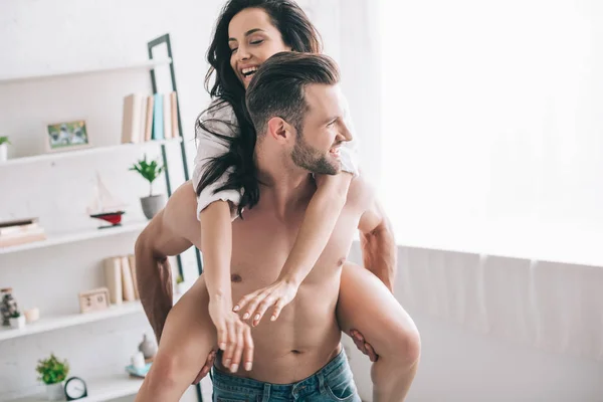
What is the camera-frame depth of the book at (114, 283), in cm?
316.0
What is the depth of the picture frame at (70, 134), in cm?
306.8
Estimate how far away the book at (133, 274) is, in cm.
318.9
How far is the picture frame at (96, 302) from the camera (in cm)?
309.8
